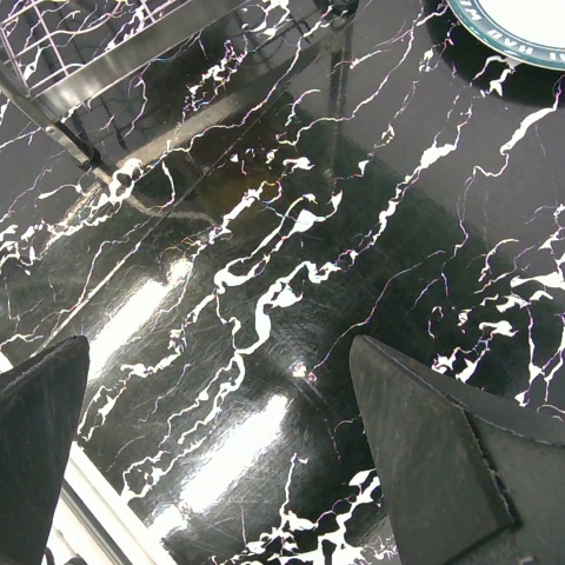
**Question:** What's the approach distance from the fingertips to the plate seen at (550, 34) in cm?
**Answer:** 28.0 centimetres

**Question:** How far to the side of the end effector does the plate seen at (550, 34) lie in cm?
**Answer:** right 24.6 centimetres

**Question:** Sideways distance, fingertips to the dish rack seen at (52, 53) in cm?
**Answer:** left 16.1 centimetres

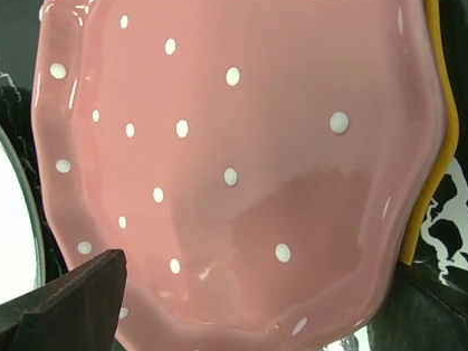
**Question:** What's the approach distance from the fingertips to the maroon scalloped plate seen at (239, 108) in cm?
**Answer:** 4.0 centimetres

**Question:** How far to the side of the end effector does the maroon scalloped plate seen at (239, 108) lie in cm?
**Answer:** left 0.1 centimetres

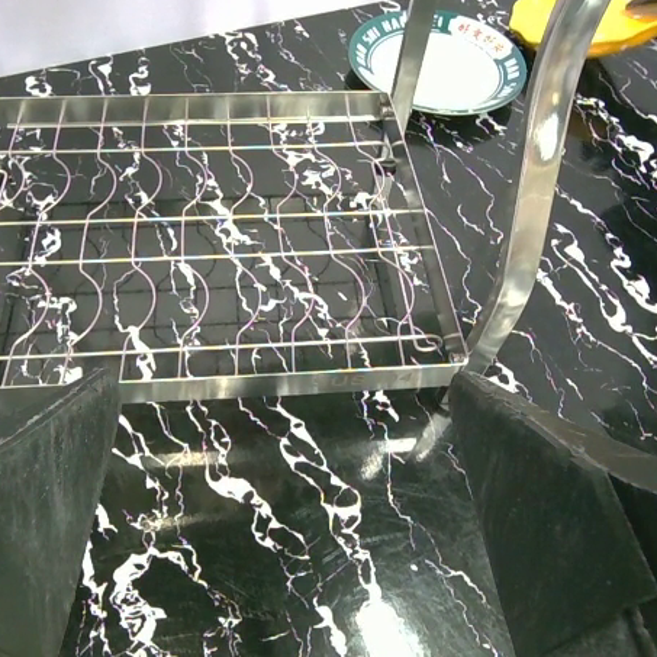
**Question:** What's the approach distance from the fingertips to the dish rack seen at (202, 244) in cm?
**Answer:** 29.0 centimetres

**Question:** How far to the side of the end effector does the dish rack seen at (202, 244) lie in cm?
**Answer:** left 8.4 centimetres

